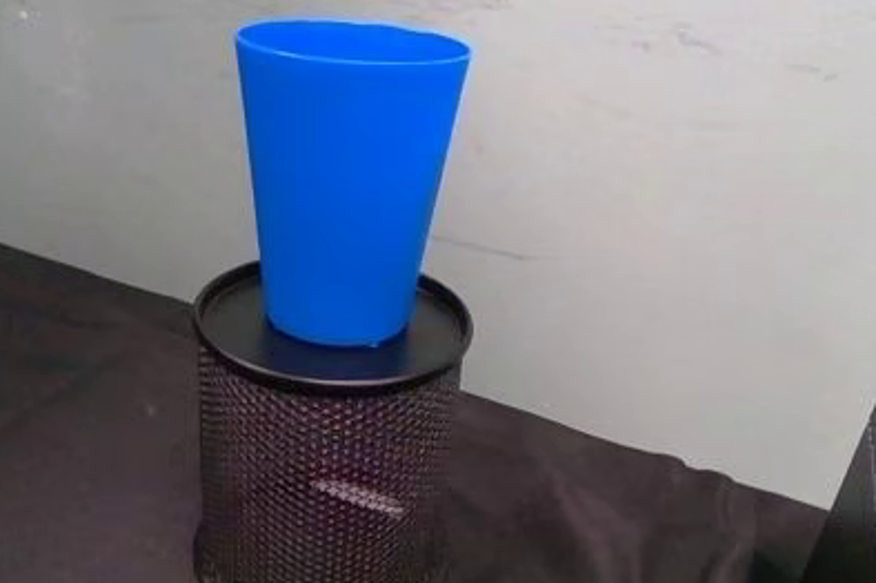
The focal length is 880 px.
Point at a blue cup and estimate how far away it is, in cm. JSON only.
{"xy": [347, 103], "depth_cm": 20.8}
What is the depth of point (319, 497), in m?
0.246
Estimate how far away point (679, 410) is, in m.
0.702
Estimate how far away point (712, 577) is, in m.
0.314
